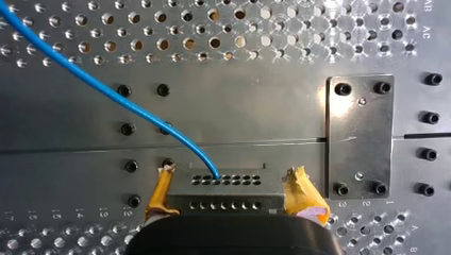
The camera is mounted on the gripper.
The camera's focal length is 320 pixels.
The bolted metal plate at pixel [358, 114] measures 1.9 in across.
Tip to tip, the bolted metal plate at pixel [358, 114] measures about 3.9 in.
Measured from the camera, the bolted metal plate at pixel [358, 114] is 9.9 in away.
